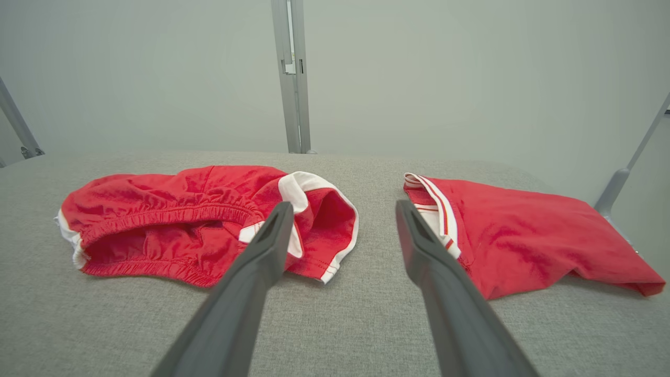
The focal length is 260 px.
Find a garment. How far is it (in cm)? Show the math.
Pixel: (149, 224)
Endpoints: (61, 231), (358, 221)
Apparent size = √((358 - 61)² + (231 - 221)²) = 297 px
True size ≈ 29.6 cm
Distance from the camera = focal length × true size / apparent size = 260 × 29.6 / 297 = 25.9 cm
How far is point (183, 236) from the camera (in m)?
0.267
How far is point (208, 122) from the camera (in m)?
0.794
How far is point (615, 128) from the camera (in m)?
0.693
